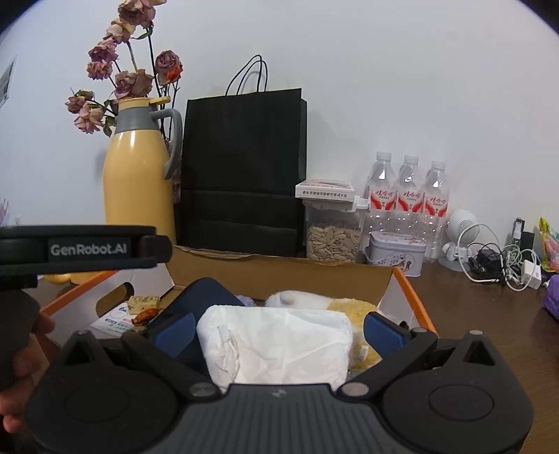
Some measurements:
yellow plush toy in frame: Yes
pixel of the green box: Not visible
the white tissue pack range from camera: 16 cm
